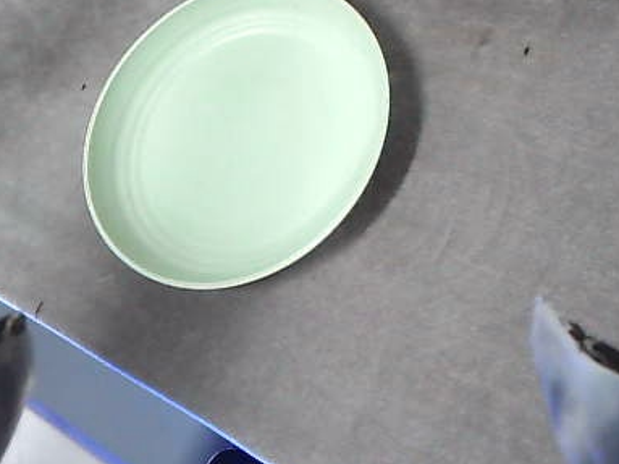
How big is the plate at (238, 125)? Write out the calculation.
Actual span ≈ 19.6 cm
Edges: (116, 253), (356, 13)
Span in pixels = √((356 − 116)² + (253 − 13)²) = 339 px
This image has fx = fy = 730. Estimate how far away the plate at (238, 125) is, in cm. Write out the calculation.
Distance from the camera = focal length × actual span / span in pixels = 730 × 19.6 / 339 = 42.2 cm
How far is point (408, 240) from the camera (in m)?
0.38
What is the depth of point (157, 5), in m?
0.52
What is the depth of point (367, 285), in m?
0.38
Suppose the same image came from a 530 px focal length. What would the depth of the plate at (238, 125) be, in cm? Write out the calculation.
Distance from the camera = focal length × actual span / span in pixels = 530 × 19.6 / 339 = 30.6 cm
